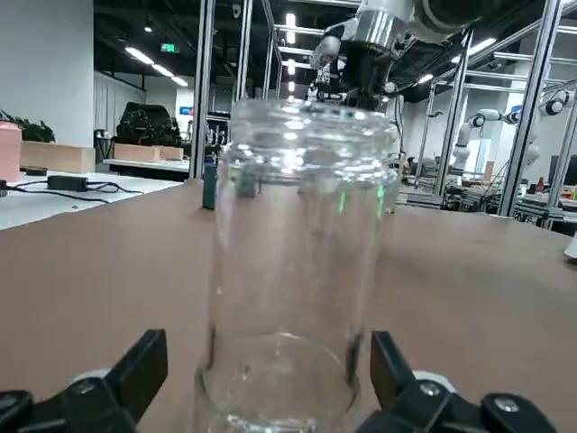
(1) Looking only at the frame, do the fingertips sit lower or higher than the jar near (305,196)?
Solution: The fingertips are lower in the frame.
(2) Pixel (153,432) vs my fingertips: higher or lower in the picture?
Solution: Pixel (153,432) is lower in the picture.
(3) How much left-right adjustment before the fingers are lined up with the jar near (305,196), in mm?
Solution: Around 13 millimetres right.
